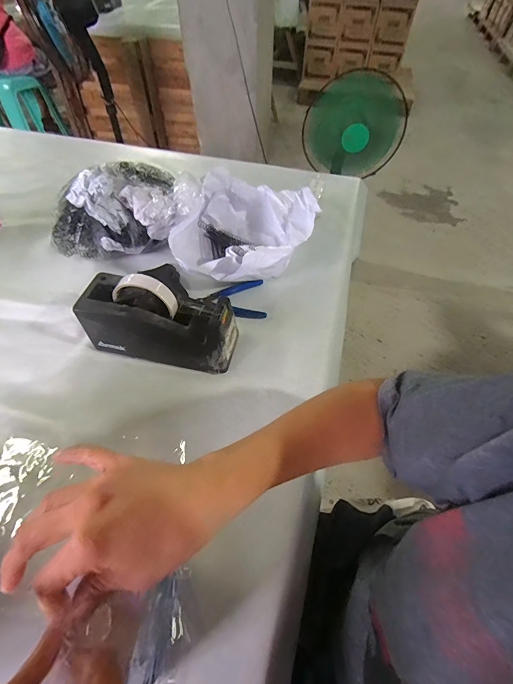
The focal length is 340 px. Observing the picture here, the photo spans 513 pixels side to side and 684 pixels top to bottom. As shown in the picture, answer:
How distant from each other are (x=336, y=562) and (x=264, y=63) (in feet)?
4.838

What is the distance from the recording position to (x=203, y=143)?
1417mm

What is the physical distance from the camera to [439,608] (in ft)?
0.725

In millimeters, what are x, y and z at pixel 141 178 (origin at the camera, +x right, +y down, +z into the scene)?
(-193, -273, 574)

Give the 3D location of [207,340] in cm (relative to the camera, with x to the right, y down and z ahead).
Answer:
(-6.2, -0.2, 44.0)

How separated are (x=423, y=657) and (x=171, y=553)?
183 mm

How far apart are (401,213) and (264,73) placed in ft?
4.066

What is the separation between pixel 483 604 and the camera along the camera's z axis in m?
0.192

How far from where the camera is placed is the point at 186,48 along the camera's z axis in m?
1.181

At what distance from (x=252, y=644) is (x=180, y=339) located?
0.322 m

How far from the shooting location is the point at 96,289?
46.1cm

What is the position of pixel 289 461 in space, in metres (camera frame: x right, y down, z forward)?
(0.024, 0.089, 0.256)

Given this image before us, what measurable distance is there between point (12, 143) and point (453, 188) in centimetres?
237.9

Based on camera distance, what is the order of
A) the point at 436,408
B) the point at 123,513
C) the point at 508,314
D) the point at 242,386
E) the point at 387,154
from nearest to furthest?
the point at 123,513 < the point at 436,408 < the point at 242,386 < the point at 387,154 < the point at 508,314

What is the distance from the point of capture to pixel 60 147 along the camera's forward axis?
33.48 inches

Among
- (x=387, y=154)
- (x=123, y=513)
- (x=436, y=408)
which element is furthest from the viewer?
(x=387, y=154)

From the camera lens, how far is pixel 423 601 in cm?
23.7

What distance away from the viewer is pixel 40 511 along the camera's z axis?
21.2 centimetres

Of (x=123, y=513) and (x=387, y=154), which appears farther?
(x=387, y=154)

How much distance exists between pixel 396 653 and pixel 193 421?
0.286 m

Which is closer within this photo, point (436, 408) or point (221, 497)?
point (221, 497)

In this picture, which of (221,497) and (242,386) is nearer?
(221,497)

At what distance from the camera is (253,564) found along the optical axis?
358 mm
